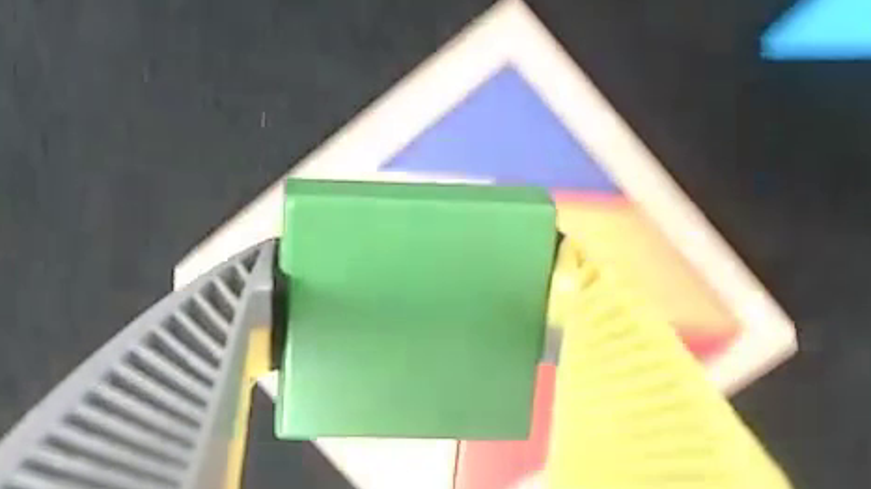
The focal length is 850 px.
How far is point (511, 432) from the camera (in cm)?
12.5
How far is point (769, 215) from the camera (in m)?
0.224
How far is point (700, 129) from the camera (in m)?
0.221
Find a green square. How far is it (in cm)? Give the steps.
Location: (416, 333)
Endpoints: (412, 437), (419, 183)
Size in pixels = sqrt((419 - 412)**2 + (437 - 183)**2) = 254 px
Actual size ~ 3.8 cm
Distance = focal length * actual size / size in pixels = 850 * 3.8 / 254 = 12.7 cm
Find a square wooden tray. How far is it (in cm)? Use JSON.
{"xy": [510, 15], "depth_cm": 21.6}
